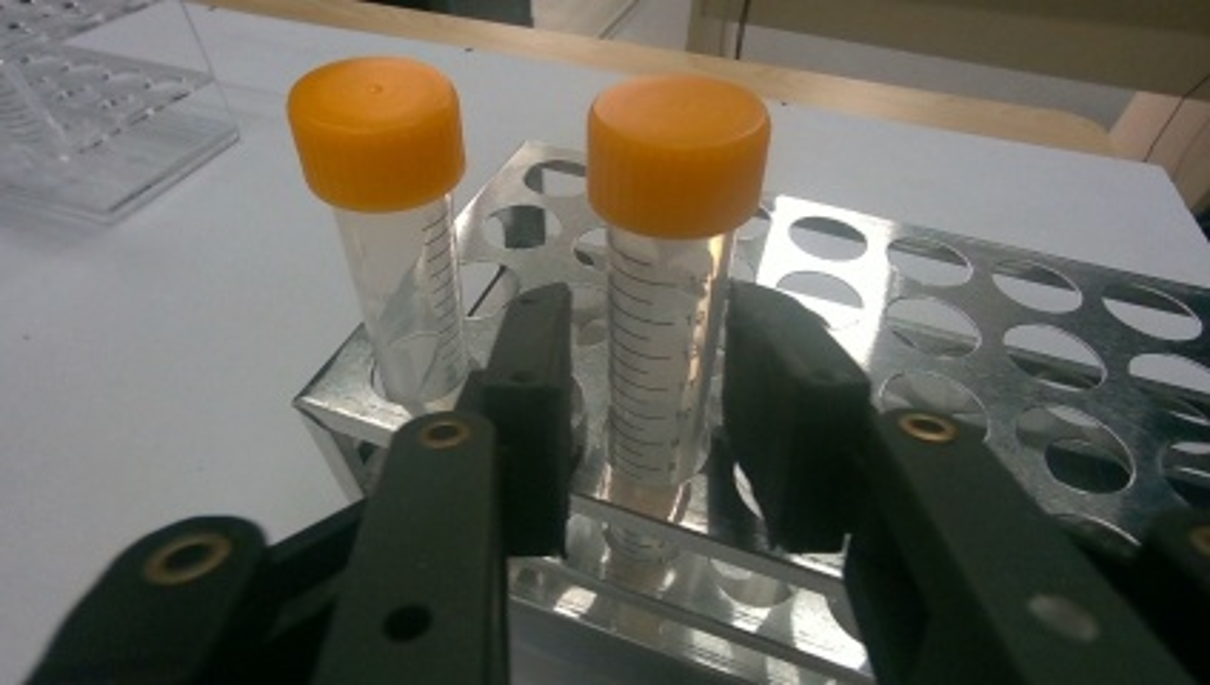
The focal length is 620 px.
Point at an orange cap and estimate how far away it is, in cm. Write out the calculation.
Pixel: (372, 107)
Edge pixels: (294, 142), (459, 126)
Span in pixels = sqrt((459 - 294)^2 + (142 - 126)^2) = 166 px
Physical span: about 2.0 cm
Distance from the camera = focal length * physical span / span in pixels = 620 * 2.0 / 166 = 7.5 cm
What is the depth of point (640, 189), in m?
0.068
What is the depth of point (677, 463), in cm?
9.8
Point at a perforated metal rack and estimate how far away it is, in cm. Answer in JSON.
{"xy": [1031, 343], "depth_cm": 13.2}
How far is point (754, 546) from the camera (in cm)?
8.5
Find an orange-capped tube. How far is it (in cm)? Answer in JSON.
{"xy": [677, 127], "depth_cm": 6.7}
